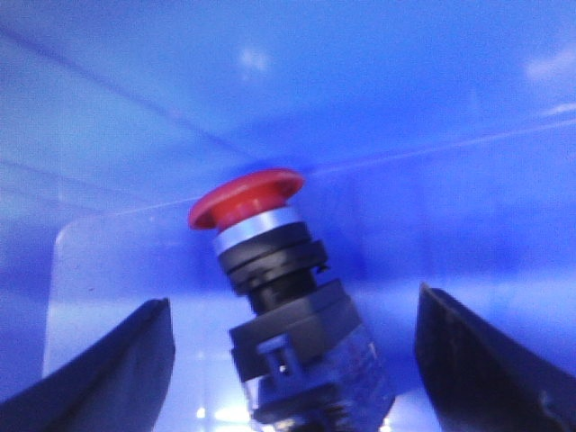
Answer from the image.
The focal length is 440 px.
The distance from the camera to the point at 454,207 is 142mm.
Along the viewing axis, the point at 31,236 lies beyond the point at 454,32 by 119mm.
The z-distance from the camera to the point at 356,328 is 130mm.
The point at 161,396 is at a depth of 107mm.
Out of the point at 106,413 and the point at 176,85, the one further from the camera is the point at 176,85.
